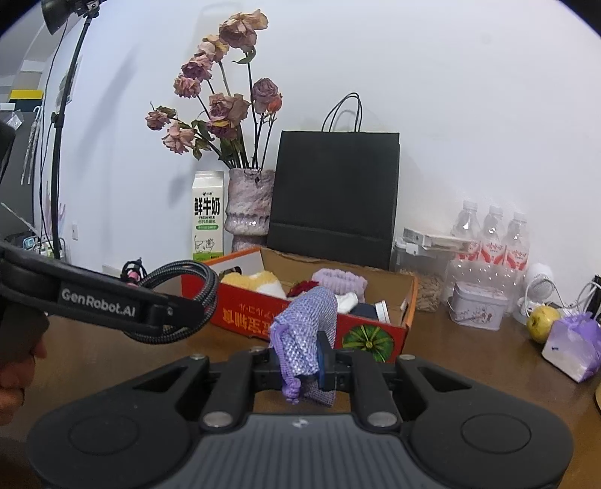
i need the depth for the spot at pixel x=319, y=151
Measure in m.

0.515

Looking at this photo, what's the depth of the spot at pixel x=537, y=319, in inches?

14.1

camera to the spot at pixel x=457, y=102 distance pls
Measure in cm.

46.5

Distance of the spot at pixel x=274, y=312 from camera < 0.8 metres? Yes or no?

yes

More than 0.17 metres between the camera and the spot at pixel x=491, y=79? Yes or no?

yes

